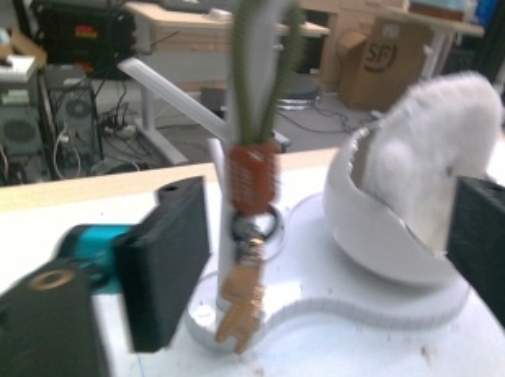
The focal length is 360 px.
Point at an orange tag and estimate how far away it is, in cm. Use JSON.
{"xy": [252, 159], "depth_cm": 16.2}
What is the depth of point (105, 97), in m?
2.02
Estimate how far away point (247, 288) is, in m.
0.19
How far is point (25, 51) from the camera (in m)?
1.85
